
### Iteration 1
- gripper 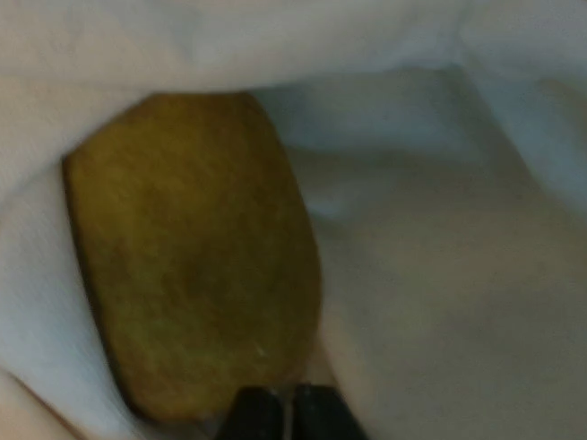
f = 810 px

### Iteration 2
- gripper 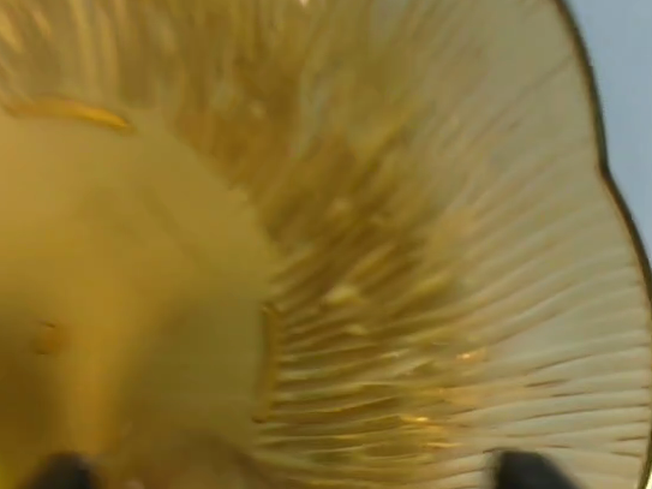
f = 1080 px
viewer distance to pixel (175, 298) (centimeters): 24.5
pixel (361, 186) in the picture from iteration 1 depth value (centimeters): 17.0
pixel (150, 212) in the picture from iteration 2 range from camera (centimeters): 24.5
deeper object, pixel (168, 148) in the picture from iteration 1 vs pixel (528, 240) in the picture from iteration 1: pixel (528, 240) in the picture from iteration 1
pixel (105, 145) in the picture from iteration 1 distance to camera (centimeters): 12.6
